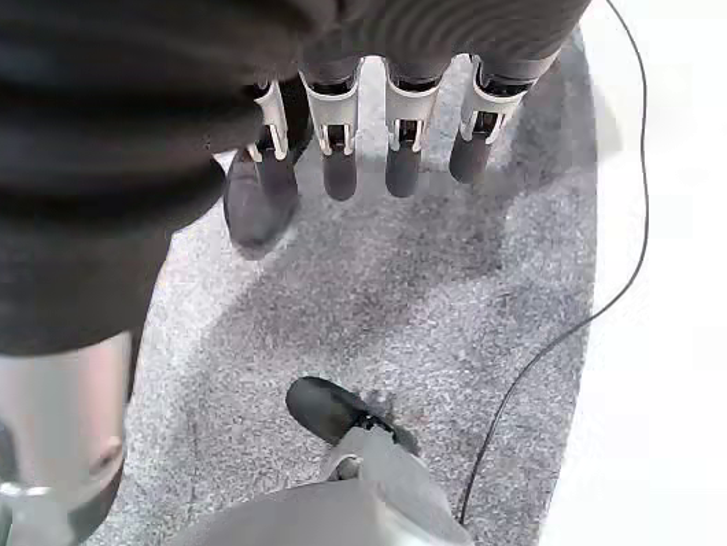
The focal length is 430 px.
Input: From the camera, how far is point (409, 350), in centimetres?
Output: 64.0 centimetres
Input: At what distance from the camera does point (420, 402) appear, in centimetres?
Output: 61.2 centimetres
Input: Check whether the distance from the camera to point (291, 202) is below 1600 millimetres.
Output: yep
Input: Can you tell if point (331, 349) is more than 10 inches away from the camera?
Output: yep
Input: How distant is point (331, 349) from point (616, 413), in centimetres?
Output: 41.2 centimetres
